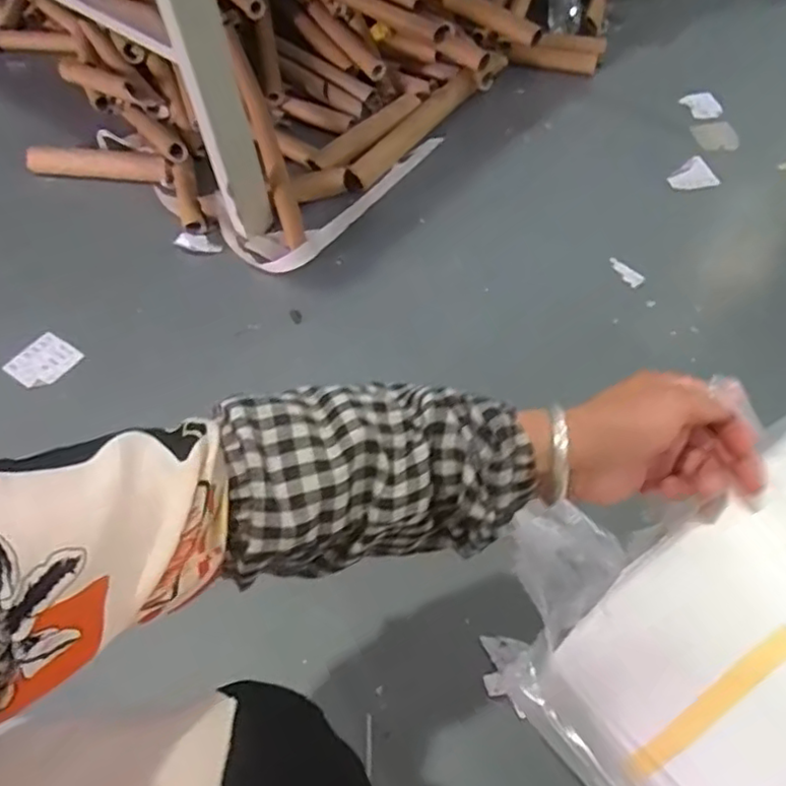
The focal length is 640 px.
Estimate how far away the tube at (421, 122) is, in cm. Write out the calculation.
Endpoints: (357, 179), (474, 75)
Real span ≈ 27.4 cm
Span in pixels = √((474 − 357)² + (179 − 75)²) = 157 px
Depth = focal length × real span ÷ span in pixels = 640 × 27.4 ÷ 157 = 111.7 cm
